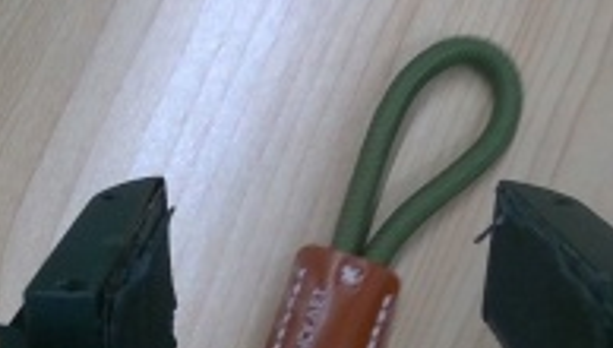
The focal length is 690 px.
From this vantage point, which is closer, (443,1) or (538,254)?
(538,254)

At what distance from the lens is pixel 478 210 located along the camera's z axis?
175 millimetres

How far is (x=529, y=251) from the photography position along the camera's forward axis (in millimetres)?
100

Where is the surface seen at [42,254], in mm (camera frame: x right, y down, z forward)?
(-67, 21, 171)

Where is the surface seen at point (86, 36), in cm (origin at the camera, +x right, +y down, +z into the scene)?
(-5.8, -3.6, 18.3)

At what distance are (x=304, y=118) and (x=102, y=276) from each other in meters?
0.107

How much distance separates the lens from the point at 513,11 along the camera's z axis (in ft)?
0.612

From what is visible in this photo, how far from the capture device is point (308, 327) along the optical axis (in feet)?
0.515

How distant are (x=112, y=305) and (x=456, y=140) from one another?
0.120 meters

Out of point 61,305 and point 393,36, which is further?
point 393,36

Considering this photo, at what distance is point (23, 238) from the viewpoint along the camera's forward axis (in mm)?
172

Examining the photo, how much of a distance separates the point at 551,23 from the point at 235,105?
85 millimetres

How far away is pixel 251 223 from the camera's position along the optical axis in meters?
0.174

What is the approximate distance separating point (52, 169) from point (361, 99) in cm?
8.2

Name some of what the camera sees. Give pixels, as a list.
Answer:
- green cord-loop keyring (339,333)

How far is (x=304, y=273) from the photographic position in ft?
0.527

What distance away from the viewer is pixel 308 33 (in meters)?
0.185
